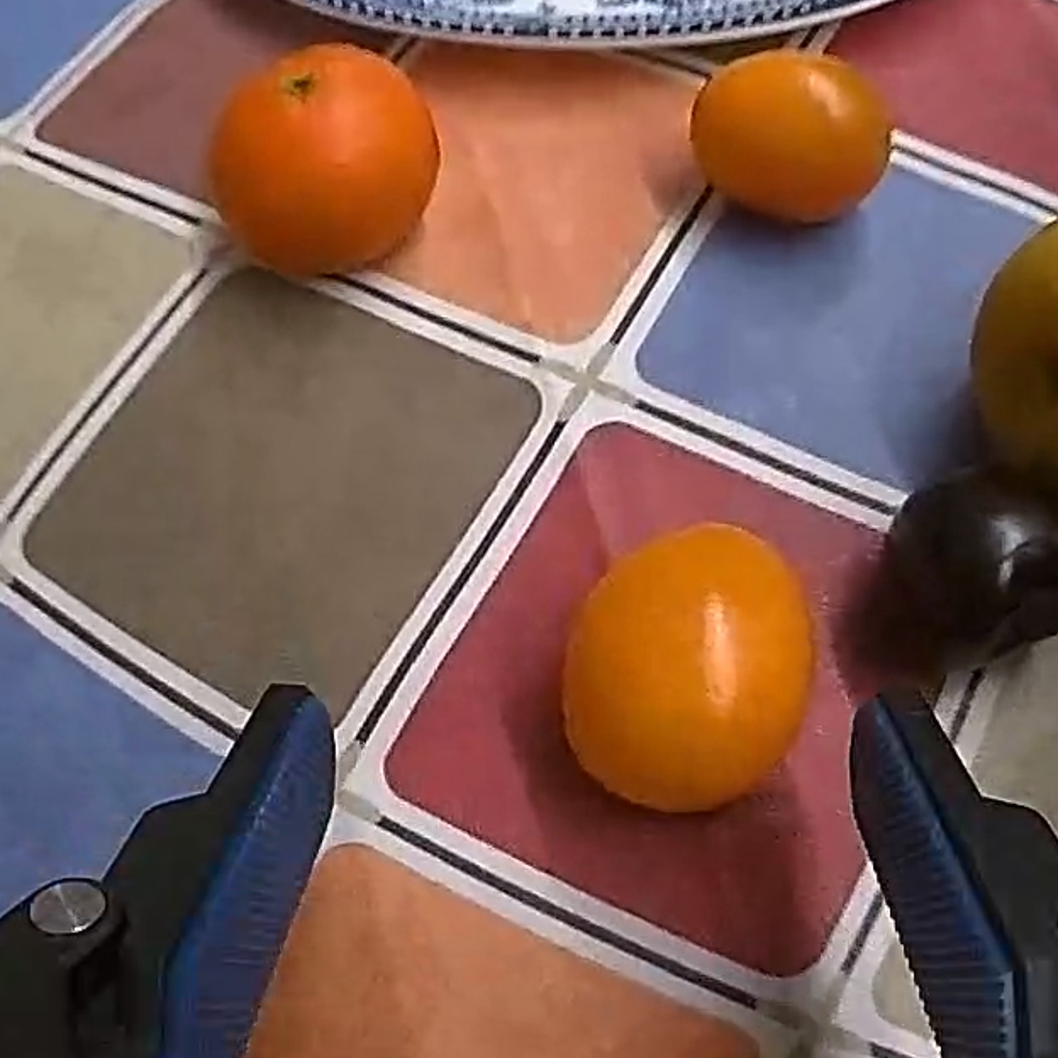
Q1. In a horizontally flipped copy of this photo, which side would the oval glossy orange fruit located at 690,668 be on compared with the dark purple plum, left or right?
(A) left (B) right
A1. (B)

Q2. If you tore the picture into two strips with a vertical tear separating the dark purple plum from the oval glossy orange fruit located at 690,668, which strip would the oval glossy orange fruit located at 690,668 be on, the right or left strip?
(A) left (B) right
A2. (A)

